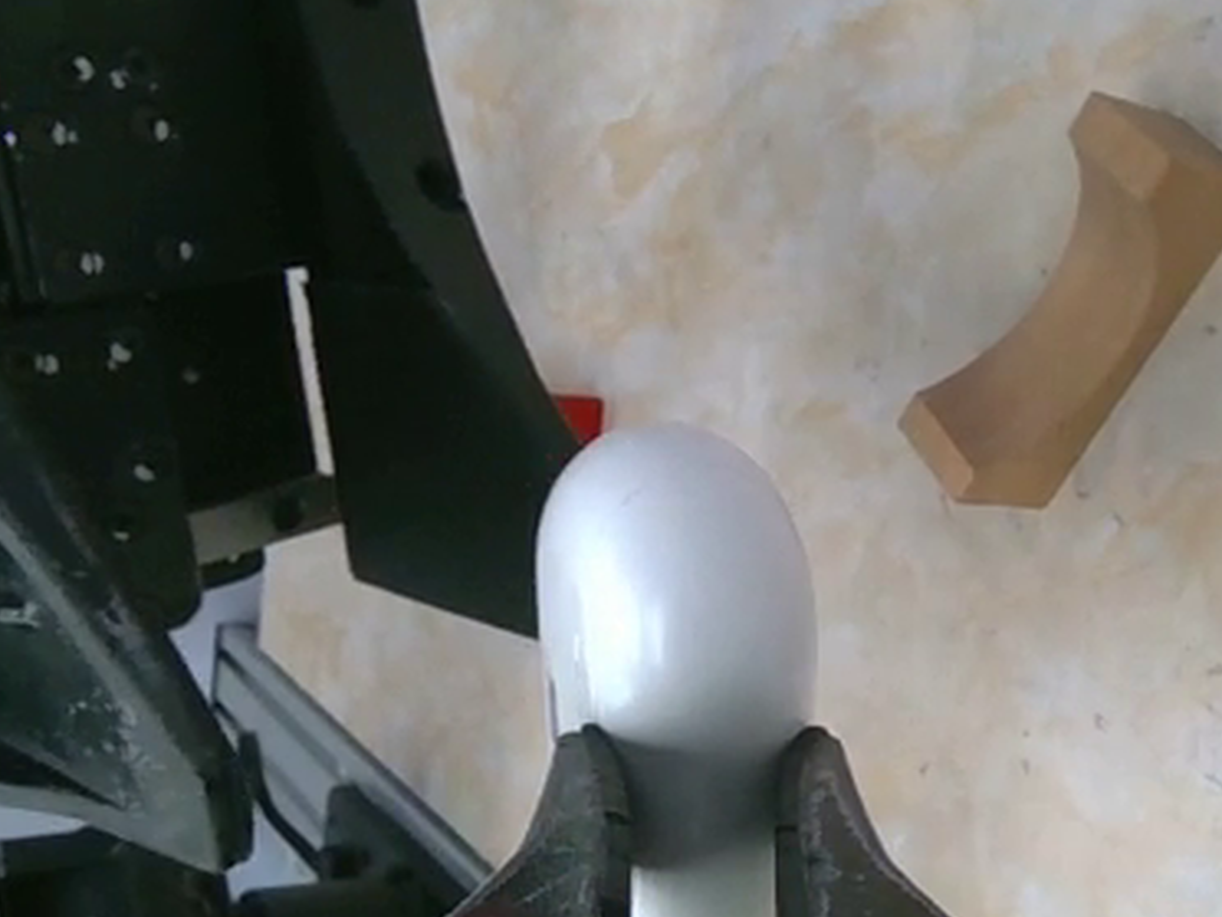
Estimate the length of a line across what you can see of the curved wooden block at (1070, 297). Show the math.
True span ≈ 7.7 cm
Opposite edges: (944, 483), (1187, 127)
Span in pixels = √((1187 − 944)² + (483 − 127)²) = 431 px
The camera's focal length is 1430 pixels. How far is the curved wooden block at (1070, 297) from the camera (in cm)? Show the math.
Depth = focal length × true span / span in pixels = 1430 × 7.7 / 431 = 25.5 cm
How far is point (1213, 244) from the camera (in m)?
0.252
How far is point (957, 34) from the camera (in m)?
0.310
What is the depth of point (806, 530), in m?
0.353
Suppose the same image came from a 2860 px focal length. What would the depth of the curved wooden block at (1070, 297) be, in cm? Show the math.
Depth = focal length × true span / span in pixels = 2860 × 7.7 / 431 = 51.1 cm
